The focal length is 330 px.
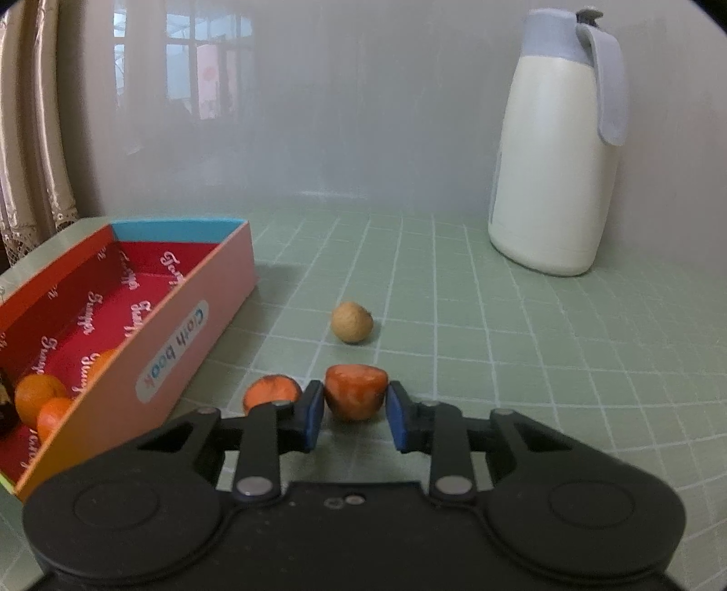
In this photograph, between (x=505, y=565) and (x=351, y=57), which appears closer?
(x=505, y=565)

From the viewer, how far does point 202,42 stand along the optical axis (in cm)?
34.2

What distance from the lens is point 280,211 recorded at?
43.8 cm

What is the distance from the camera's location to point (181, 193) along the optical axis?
1.612 feet

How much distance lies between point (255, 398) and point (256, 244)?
25.3cm

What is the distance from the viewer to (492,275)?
11.83 inches

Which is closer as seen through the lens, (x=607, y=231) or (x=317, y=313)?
(x=317, y=313)

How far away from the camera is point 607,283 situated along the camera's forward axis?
294mm

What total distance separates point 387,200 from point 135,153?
455mm

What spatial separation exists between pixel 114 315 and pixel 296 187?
0.303 m

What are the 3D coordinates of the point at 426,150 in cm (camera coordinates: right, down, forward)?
(9.0, -20.0, 38.6)

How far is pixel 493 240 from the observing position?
34.2 cm

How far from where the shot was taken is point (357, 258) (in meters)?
0.325

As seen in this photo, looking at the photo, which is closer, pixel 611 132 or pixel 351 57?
pixel 611 132

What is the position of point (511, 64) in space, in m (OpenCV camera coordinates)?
(0.187, -0.295, 0.295)

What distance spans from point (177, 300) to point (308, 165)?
325mm

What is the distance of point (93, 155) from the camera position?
0.476 meters
